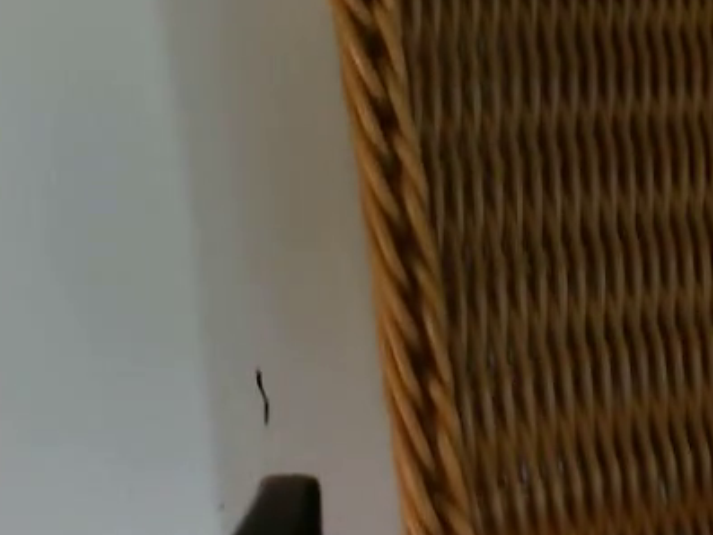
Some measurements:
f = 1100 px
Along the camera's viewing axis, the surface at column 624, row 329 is 28.9 cm out.
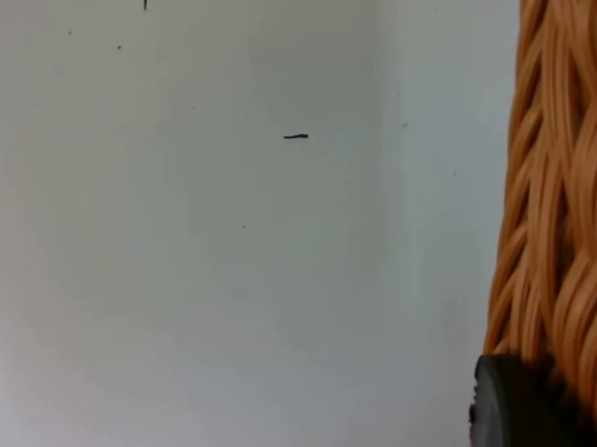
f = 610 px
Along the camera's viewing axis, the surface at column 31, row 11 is 27.3 cm out.
